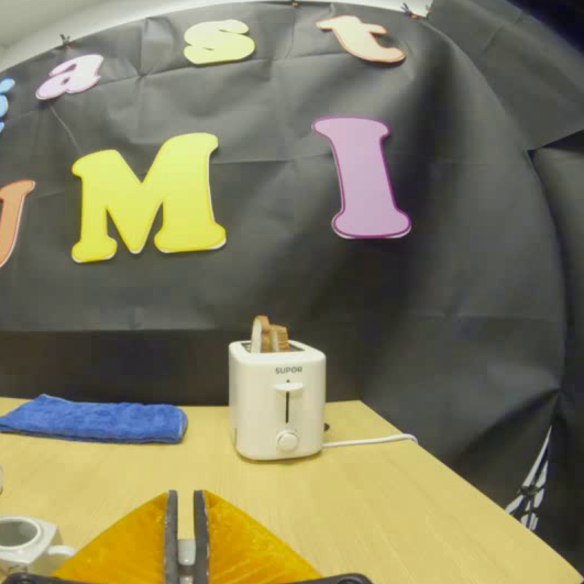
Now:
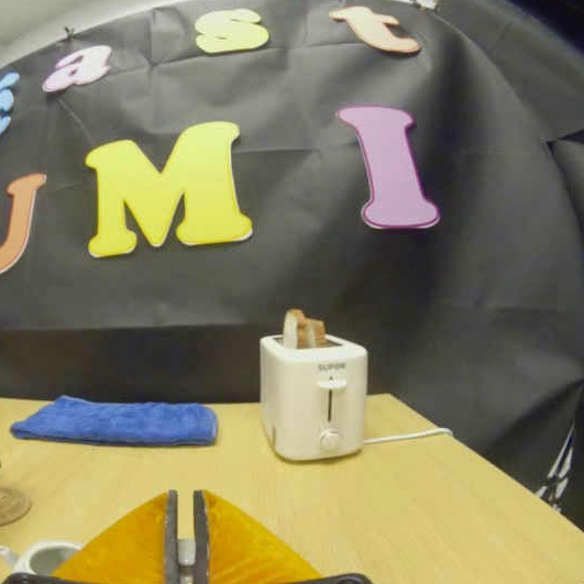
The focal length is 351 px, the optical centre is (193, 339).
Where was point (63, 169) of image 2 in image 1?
[51, 176]
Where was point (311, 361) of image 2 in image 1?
[270, 364]
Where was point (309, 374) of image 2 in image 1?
[267, 377]
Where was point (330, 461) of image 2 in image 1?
[288, 461]
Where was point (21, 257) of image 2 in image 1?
[8, 260]
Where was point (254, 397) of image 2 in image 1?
[224, 400]
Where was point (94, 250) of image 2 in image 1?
[76, 255]
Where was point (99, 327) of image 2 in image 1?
[79, 329]
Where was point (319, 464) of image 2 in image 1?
[277, 464]
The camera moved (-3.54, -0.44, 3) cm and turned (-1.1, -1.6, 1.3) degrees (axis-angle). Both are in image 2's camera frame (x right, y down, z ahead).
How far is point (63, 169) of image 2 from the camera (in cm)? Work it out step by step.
Same point in image 1: (51, 176)
Lens distortion: too large to triangulate
Estimated depth ≈ 79.4 cm
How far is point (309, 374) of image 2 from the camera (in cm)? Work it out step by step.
Same point in image 1: (267, 377)
Lens distortion: too large to triangulate
Estimated depth ≈ 43.9 cm
